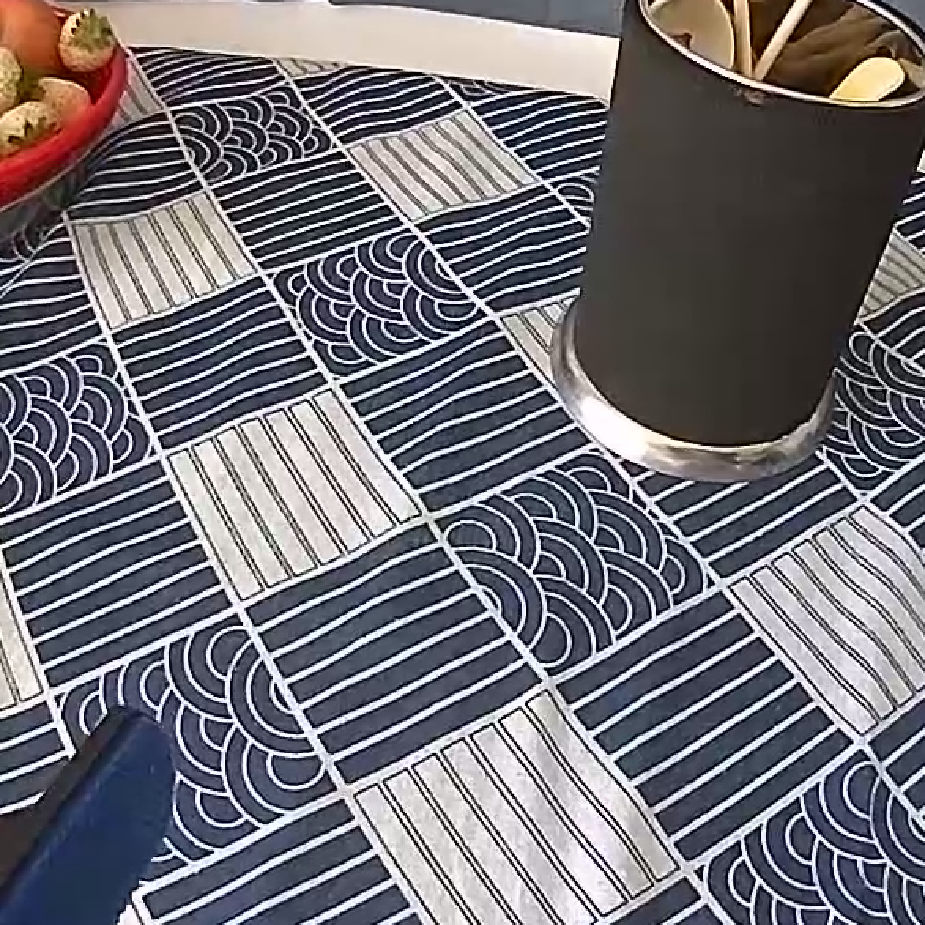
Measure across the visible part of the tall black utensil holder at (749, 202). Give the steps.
True span ≈ 9.6 cm
Opposite edges: (596, 195), (879, 253)
Span in the image = √((879 − 596)² + (253 − 195)²) = 289 px
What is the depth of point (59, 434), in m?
0.349
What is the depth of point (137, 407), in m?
0.362
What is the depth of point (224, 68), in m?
0.511
